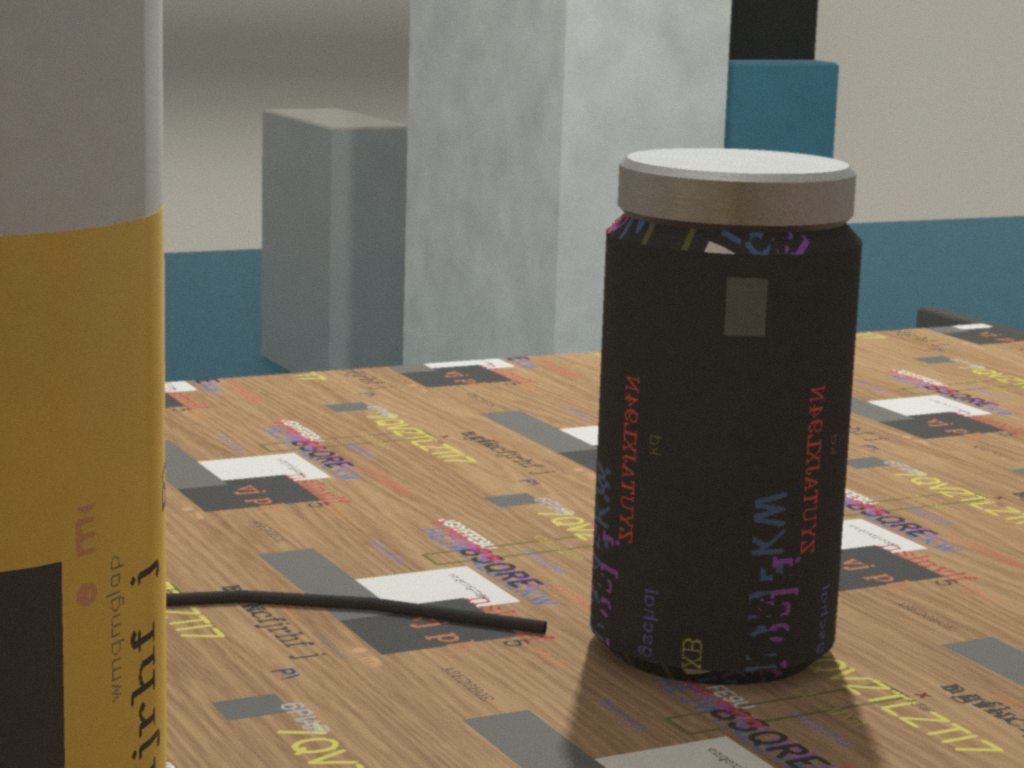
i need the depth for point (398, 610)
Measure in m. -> 0.60
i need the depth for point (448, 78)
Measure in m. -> 2.50
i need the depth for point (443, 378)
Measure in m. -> 0.92
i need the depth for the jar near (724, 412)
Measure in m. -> 0.53
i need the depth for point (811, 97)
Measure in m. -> 2.77
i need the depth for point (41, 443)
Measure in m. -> 0.31
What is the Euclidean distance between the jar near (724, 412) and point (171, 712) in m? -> 0.16
